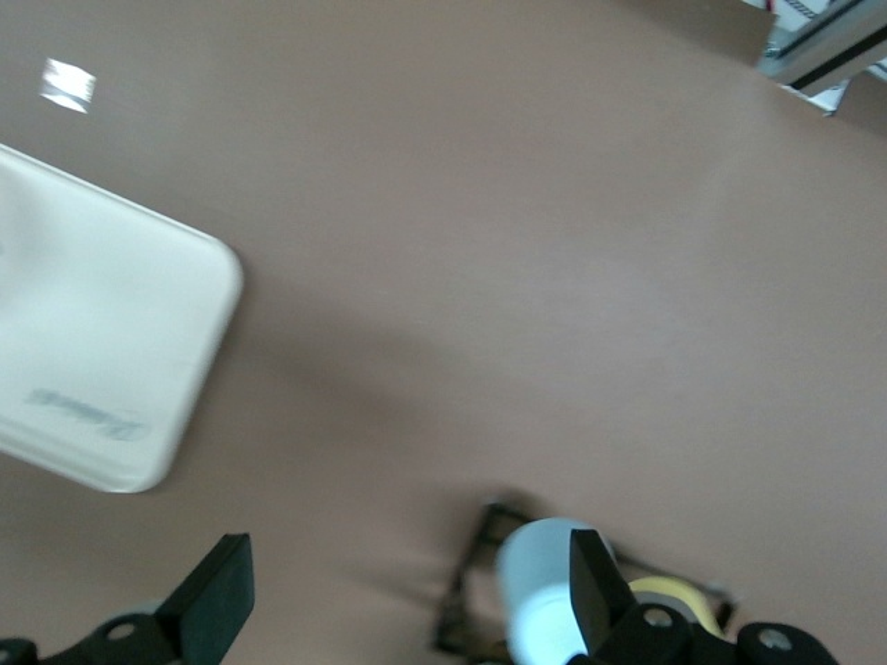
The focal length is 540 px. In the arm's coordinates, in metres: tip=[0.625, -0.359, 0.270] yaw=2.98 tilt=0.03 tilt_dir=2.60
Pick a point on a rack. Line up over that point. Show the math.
Rack: at (467, 589)
Going straight down, the gripper lands at: (427, 382)
Error right in the image: about 0.028 m
Error up in the image: about -0.175 m
Image right, in the arm's axes = (cos(yaw), sin(yaw)) = (cos(2.98), sin(2.98)) = (-0.987, 0.161)
Image up, in the arm's axes = (-sin(yaw), cos(yaw)) = (-0.161, -0.987)
Move = error right * image right + error up * image up = 0.028 * (-0.987, 0.161) + (-0.175) * (-0.161, -0.987) = (0.001, 0.177) m
Target = tip + move = (0.625, -0.359) + (0.001, 0.177) = (0.626, -0.182) m
Length of the move = sqrt(0.001^2 + 0.177^2) = 0.177 m
Lined up before the move (within 0.02 m)? 0.177 >= 0.02, so no
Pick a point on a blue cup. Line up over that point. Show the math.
Blue cup: at (546, 603)
Going straight down, the gripper lands at: (427, 382)
Error right in the image: about 0.064 m
Error up in the image: about -0.093 m
Image right, in the arm's axes = (cos(yaw), sin(yaw)) = (cos(2.98), sin(2.98)) = (-0.987, 0.161)
Image up, in the arm's axes = (-sin(yaw), cos(yaw)) = (-0.161, -0.987)
Move = error right * image right + error up * image up = 0.064 * (-0.987, 0.161) + (-0.093) * (-0.161, -0.987) = (-0.048, 0.102) m
Target = tip + move = (0.625, -0.359) + (-0.048, 0.102) = (0.577, -0.257) m
Length of the move = sqrt((-0.048)^2 + 0.102^2) = 0.113 m
Lined up before the move (within 0.02 m)? 0.113 >= 0.02, so no
